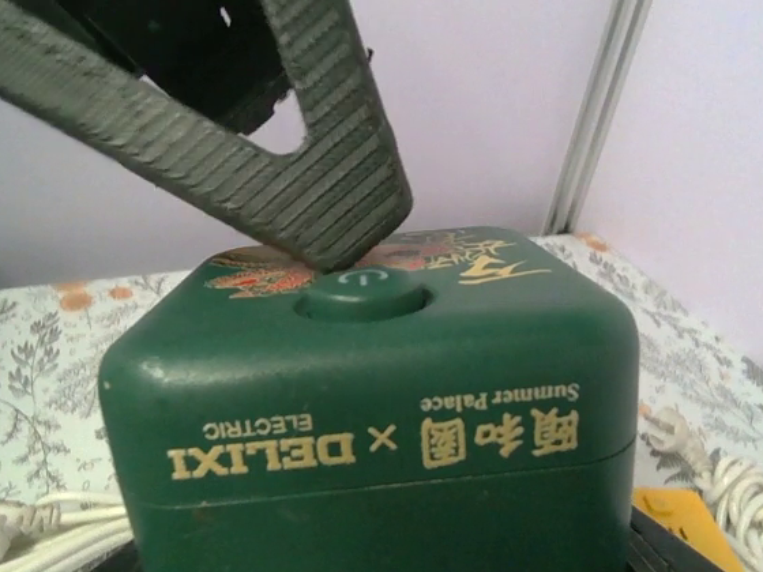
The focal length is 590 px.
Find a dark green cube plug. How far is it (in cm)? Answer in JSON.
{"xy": [369, 416], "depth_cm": 5.5}
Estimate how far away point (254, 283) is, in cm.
7.7
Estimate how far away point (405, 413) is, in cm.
5.5
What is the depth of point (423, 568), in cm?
6.1
